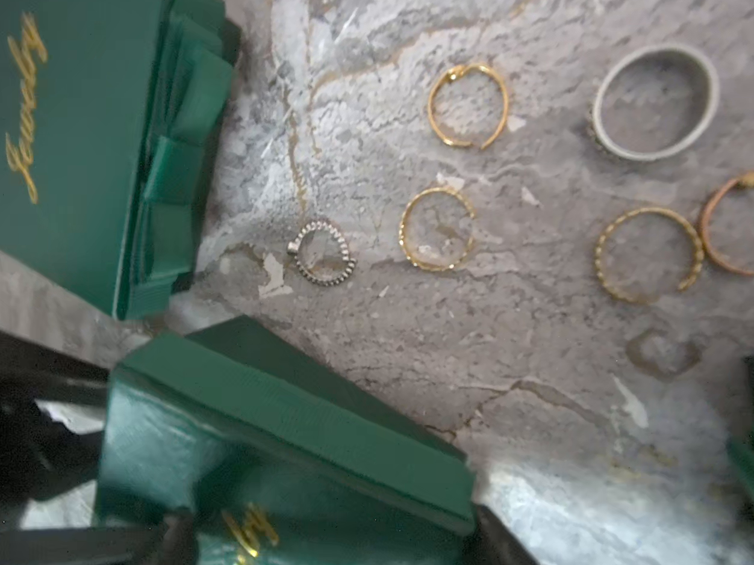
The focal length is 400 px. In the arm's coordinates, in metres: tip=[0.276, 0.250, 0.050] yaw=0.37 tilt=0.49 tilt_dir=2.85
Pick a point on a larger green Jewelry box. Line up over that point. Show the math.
Larger green Jewelry box: pixel (89, 43)
Going straight down, the gripper lands at: (336, 530)
Gap right in the image ≈ -0.067 m
Gap up in the image ≈ 0.107 m
Image right, in the arm's axes = (cos(yaw), sin(yaw)) = (cos(0.37), sin(0.37)) = (0.932, 0.362)
Image up, in the arm's axes = (-sin(yaw), cos(yaw)) = (-0.362, 0.932)
Move = gap right × image right + gap up × image up = -0.067 × (0.932, 0.362) + 0.107 × (-0.362, 0.932) = (-0.101, 0.075) m
Target = tip + move = (0.276, 0.250) + (-0.101, 0.075) = (0.175, 0.325) m
Distance to move = √((-0.101)² + 0.075²) = 0.126 m
Lined up before the move (within 0.02 m)? 0.126 ≥ 0.02, so no
